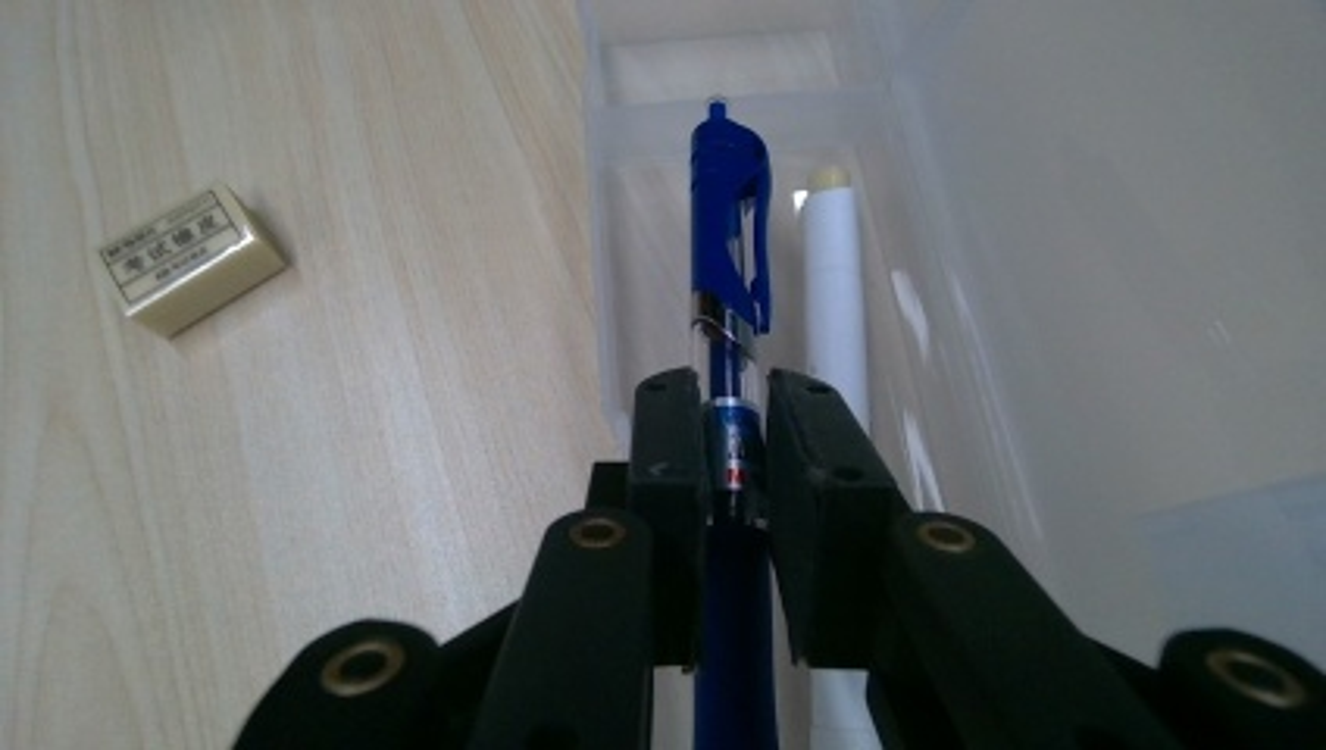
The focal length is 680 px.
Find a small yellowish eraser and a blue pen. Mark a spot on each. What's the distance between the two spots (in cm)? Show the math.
Small yellowish eraser: at (192, 257), depth ≈ 15.1 cm
Blue pen: at (727, 235), depth ≈ 10.9 cm
Difference across the image ≈ 11.6 cm
Depth difference = 15.1 - 10.9 = 4.2 cm
Total distance = sqrt(difference across the image^2 + depth difference^2) = sqrt(11.6^2 + 4.2^2) = 12.3 cm
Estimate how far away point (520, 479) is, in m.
0.146
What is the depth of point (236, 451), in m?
0.148
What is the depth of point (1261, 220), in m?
0.168
